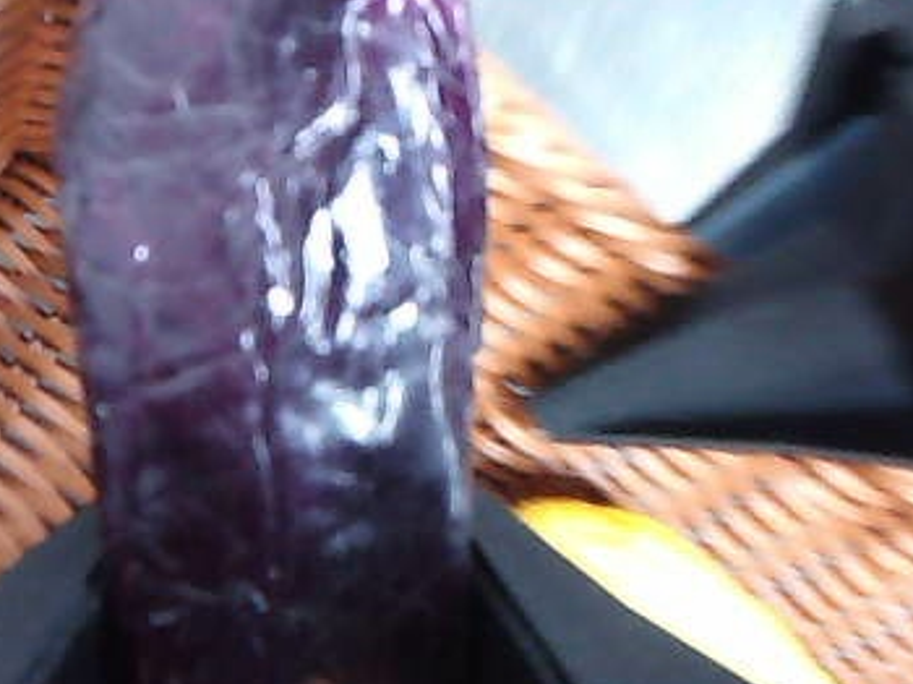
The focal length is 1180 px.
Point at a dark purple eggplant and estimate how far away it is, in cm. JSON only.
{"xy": [269, 124], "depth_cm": 7.7}
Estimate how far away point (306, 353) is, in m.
0.08
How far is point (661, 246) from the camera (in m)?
0.20
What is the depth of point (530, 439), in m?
0.24
